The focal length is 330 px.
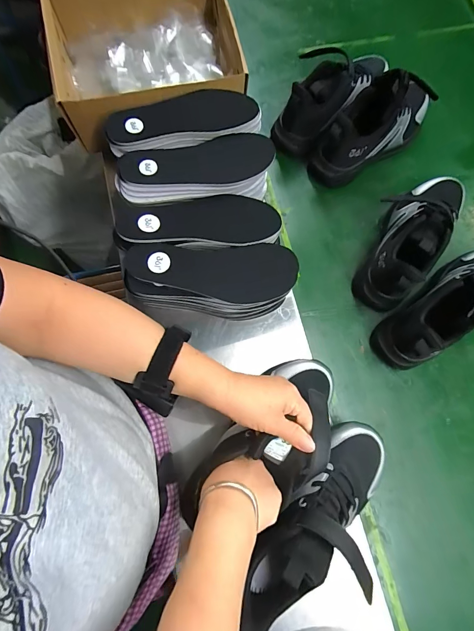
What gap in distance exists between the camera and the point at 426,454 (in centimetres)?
46.6

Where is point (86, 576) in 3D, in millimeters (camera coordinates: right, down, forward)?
(-100, 173, 227)

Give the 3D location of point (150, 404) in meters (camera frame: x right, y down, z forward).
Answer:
(-0.093, 0.096, 0.362)

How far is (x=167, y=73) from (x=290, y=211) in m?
0.29

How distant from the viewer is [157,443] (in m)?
0.38

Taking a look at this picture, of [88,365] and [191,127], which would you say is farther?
[191,127]

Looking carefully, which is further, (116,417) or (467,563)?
(467,563)

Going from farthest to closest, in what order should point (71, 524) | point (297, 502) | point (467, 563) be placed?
point (467, 563), point (297, 502), point (71, 524)

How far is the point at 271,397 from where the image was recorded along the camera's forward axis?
0.33 metres

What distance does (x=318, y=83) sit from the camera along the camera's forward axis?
1.661 feet

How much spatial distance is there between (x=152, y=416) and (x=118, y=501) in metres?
0.14

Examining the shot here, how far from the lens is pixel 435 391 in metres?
0.49

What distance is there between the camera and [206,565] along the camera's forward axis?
261mm

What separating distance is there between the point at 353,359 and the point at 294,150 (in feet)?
1.17

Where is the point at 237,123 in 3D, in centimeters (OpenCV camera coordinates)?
(0.1, -25.8, 43.8)

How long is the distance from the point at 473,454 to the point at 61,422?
0.52 meters

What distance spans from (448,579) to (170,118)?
2.280 feet

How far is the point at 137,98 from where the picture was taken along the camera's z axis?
1.442ft

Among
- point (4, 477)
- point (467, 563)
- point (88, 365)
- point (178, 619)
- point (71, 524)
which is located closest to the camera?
point (4, 477)

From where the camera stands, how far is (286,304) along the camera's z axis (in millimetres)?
479

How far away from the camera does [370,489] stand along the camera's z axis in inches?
15.33

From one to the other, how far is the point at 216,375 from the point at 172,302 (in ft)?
0.51

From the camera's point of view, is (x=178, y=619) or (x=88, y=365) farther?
(x=88, y=365)
